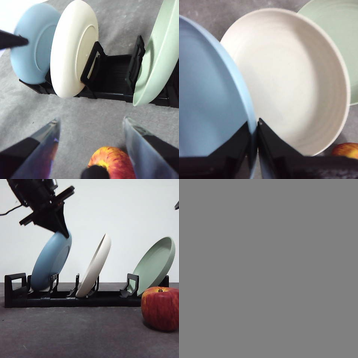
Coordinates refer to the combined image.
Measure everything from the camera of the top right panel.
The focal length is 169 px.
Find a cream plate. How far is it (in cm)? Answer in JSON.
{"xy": [292, 74], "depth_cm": 22.8}
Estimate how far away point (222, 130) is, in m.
0.165
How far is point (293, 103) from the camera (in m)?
0.235
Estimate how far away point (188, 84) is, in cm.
18.4
